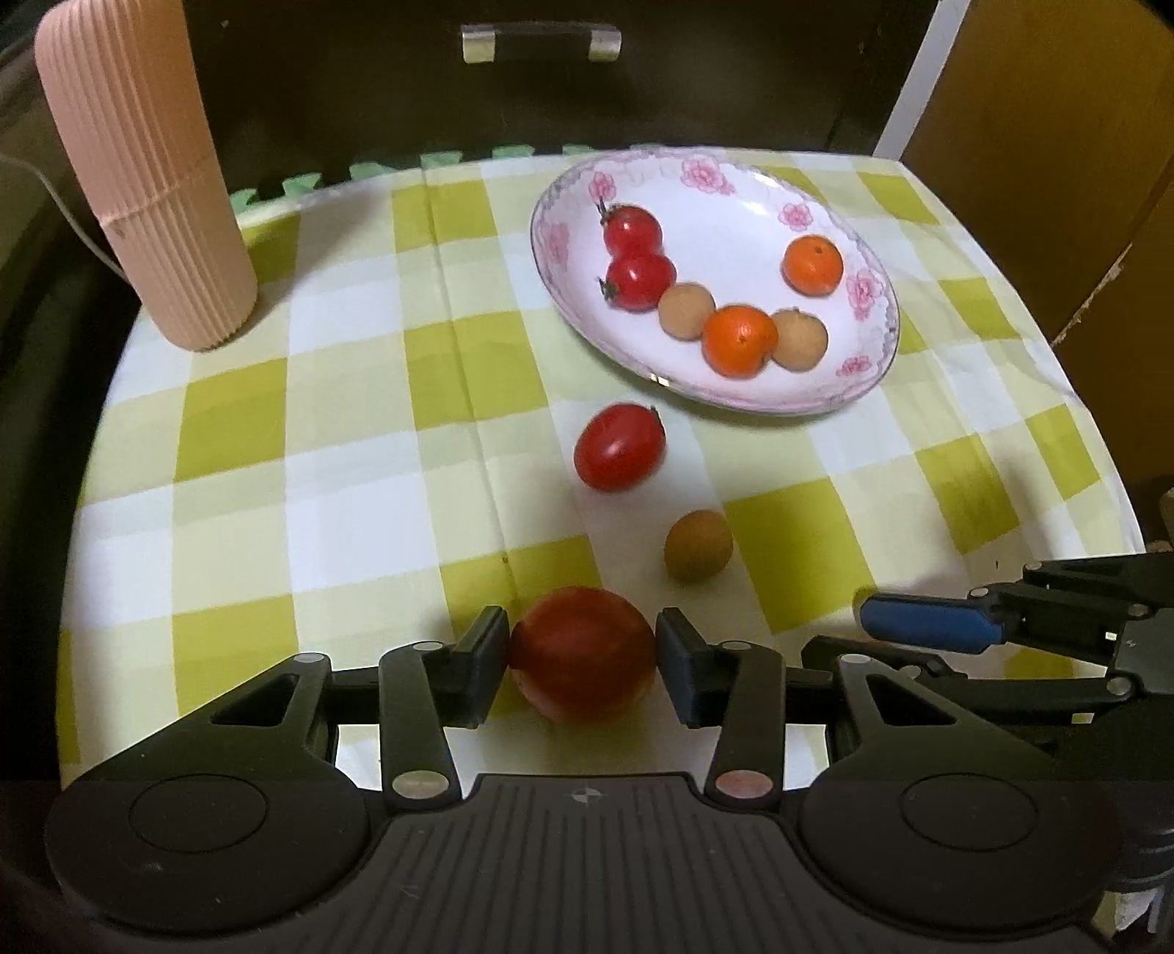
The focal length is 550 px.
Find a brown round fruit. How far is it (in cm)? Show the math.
Pixel: (698, 544)
Opposite edges: (664, 559), (731, 532)
Size in pixels = √((731 - 664)² + (559 - 532)²) = 72 px
Real size ≈ 2.6 cm
Depth = focal length · real size / size in pixels = 550 · 2.6 / 72 = 19.9 cm
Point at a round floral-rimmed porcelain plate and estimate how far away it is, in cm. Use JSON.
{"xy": [727, 216], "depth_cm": 27.6}
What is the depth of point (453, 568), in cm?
18.9
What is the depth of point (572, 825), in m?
0.054
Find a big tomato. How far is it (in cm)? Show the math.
Pixel: (585, 647)
Opposite edges: (533, 705), (633, 605)
Size in pixels = √((633 - 533)² + (705 - 605)²) = 141 px
Real size ≈ 3.5 cm
Depth = focal length · real size / size in pixels = 550 · 3.5 / 141 = 13.7 cm
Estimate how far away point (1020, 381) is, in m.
0.268
